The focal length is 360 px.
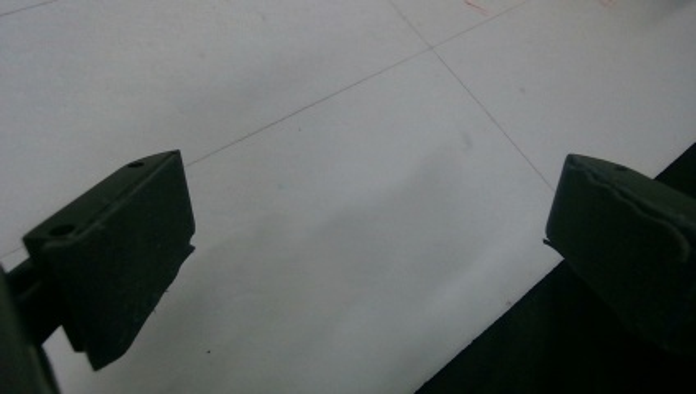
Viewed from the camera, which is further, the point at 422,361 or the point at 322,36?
the point at 322,36

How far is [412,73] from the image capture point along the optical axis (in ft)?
0.525

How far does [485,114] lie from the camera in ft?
0.521

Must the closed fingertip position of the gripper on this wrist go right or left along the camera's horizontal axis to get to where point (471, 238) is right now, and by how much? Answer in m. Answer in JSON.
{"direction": "right", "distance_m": 0.043}

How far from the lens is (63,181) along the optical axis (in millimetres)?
117

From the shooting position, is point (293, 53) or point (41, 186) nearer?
point (41, 186)

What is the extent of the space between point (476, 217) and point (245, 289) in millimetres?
90

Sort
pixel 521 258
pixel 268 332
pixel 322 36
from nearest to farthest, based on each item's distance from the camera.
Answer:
pixel 268 332 → pixel 521 258 → pixel 322 36

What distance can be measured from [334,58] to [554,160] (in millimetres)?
107

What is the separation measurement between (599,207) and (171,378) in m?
0.116

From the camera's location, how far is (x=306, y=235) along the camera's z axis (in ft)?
0.411

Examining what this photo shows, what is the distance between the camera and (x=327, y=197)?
0.432 feet

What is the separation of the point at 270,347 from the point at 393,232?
57 millimetres

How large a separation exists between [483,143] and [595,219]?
0.094 metres

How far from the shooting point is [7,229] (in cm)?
10.9

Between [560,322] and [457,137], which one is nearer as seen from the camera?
[560,322]

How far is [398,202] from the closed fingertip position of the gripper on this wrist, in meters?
0.032

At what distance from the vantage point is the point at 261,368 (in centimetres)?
10.8

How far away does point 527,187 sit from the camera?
149 millimetres

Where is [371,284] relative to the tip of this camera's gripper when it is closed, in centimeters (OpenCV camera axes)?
(0.3, 3.5, 1.5)

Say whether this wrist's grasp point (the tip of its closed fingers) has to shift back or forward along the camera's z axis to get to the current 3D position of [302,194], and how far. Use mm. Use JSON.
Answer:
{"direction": "forward", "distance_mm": 23}

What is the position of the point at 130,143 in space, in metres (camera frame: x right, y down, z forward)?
(-0.078, -0.019, 0.126)

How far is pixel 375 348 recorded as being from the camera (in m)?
0.116

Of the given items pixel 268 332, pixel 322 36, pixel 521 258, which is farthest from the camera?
pixel 322 36

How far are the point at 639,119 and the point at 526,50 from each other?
65 mm

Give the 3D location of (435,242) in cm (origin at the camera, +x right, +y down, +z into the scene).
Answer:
(3.3, 1.7, 13.3)

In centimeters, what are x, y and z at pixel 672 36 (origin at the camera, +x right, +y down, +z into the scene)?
(18.4, -9.1, 20.2)
